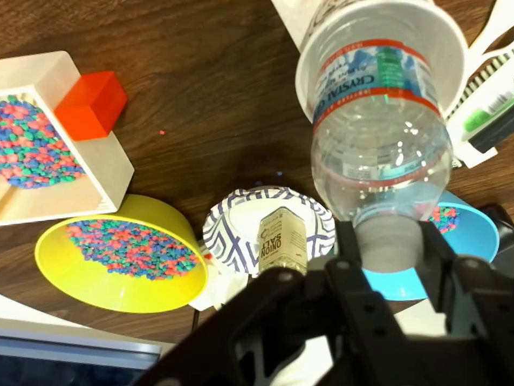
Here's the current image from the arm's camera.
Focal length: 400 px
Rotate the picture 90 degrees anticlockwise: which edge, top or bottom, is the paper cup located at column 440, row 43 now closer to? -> top
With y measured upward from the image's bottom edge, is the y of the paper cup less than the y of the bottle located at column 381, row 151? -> no
